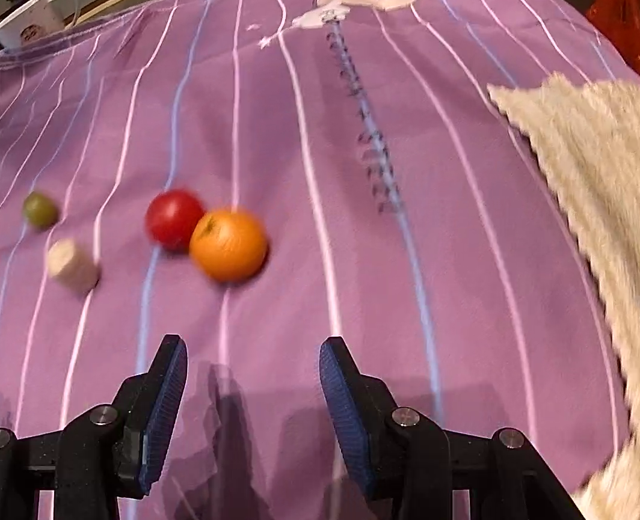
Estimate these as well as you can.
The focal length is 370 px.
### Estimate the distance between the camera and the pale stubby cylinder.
6.2 inches.

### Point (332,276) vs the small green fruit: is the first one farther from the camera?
No.

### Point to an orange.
(228,244)

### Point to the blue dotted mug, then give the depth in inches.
Not in frame.

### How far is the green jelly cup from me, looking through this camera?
Green jelly cup not found.

